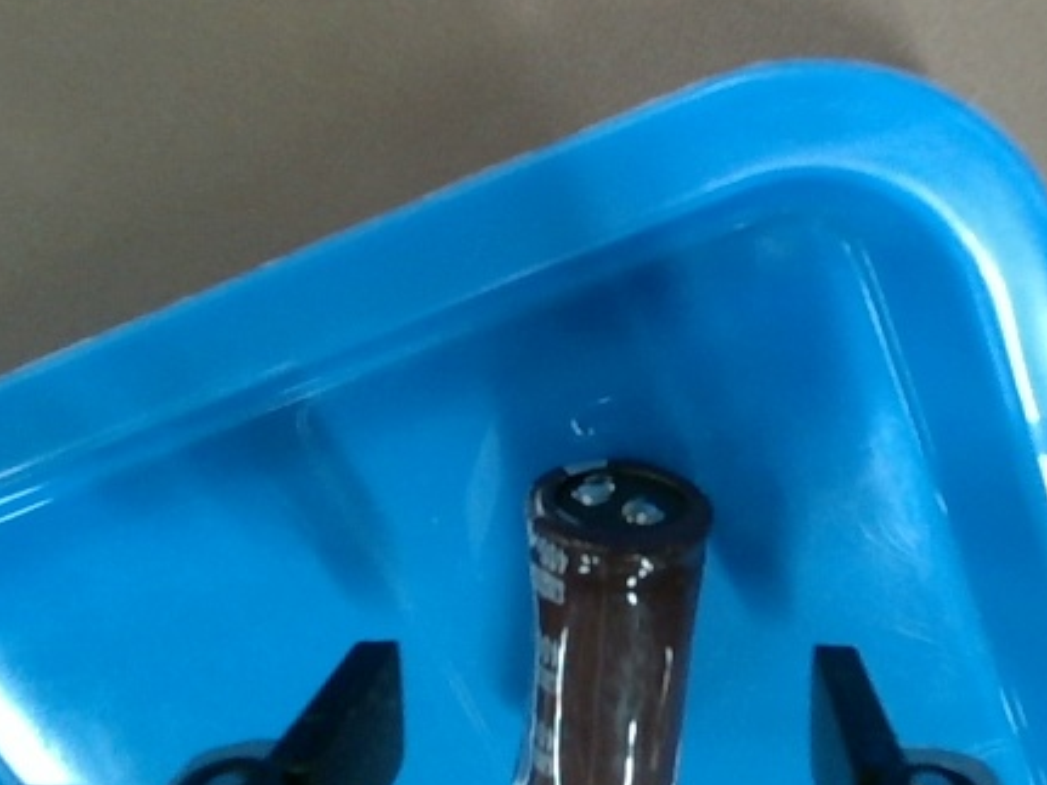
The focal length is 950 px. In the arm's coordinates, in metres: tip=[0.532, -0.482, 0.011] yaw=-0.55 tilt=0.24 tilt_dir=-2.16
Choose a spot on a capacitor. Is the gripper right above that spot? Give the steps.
Capacitor: pixel (606, 654)
Where the gripper would land: (604, 716)
Error right in the image ≈ 0.002 m
Error up in the image ≈ 0.022 m
Image right, in the arm's axes = (cos(yaw), sin(yaw)) = (cos(-0.55), sin(-0.55)) = (0.853, -0.523)
Image up, in the arm's axes = (-sin(yaw), cos(yaw)) = (0.523, 0.853)
Move = error right × image right + error up × image up = 0.002 × (0.853, -0.523) + 0.022 × (0.523, 0.853) = (0.013, 0.018) m
New position = tip + move = (0.532, -0.482) + (0.013, 0.018) = (0.545, -0.464) m
Distance to move = √(0.013² + 0.018²) = 0.022 m
Lined up (within 0.02 m)? 0.022 ≥ 0.02, so no
